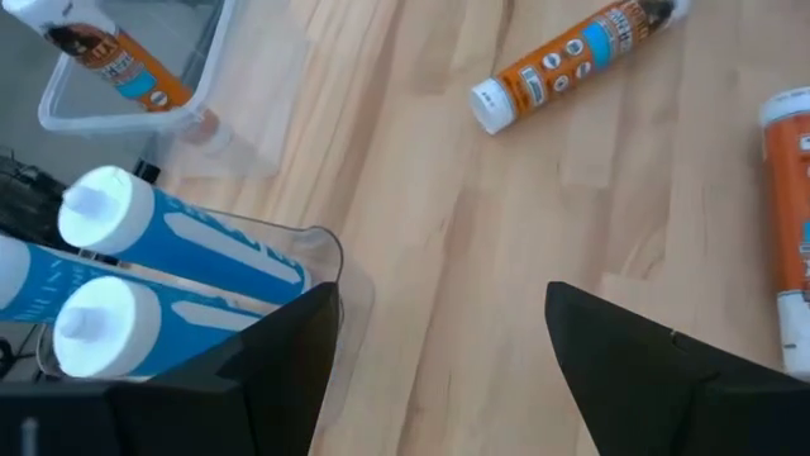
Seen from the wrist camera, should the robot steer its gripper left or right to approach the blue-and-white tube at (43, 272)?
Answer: left
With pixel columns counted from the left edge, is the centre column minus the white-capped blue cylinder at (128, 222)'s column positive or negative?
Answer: positive
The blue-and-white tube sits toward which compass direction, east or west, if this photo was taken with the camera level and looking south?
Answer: east
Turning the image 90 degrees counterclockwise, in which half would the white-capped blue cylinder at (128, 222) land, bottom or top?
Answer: bottom
